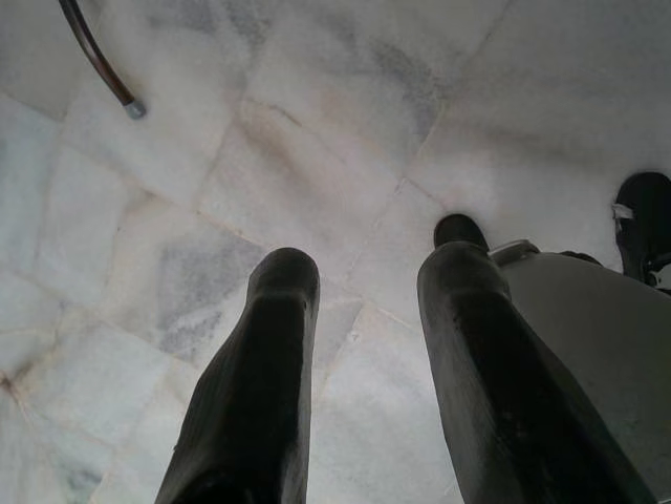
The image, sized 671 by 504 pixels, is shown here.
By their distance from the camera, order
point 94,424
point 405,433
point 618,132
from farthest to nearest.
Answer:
1. point 94,424
2. point 405,433
3. point 618,132

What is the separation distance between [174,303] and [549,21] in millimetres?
672

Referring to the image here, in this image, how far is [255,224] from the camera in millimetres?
647

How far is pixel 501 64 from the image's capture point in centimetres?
55.7

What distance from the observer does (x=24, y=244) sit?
2.411 feet

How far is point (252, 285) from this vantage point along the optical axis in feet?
0.32

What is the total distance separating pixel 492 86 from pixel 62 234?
2.331ft

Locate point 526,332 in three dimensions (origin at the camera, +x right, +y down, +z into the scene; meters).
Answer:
(0.032, 0.014, 0.072)

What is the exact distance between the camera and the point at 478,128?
1.869 ft

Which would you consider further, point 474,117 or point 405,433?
point 405,433

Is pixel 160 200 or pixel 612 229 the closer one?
pixel 612 229

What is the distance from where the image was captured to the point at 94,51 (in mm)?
571

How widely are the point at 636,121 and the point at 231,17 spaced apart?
562 mm

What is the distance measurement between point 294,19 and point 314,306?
603mm

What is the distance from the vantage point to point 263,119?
2.039 feet

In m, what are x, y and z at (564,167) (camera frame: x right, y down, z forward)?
(0.294, -0.108, 0.557)

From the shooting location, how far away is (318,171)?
24.27 inches

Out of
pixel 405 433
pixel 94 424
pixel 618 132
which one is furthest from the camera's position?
pixel 94 424

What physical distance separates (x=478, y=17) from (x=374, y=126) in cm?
19.1

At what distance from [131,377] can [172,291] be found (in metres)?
0.18

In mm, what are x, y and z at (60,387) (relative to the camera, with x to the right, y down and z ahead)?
(-502, 248, 766)

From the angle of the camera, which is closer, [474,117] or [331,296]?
[474,117]

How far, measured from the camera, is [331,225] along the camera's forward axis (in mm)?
625
